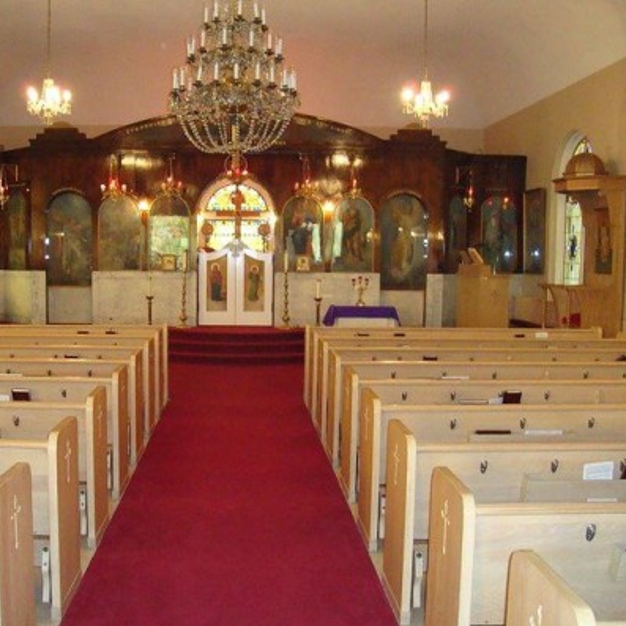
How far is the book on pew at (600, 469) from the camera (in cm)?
383.4
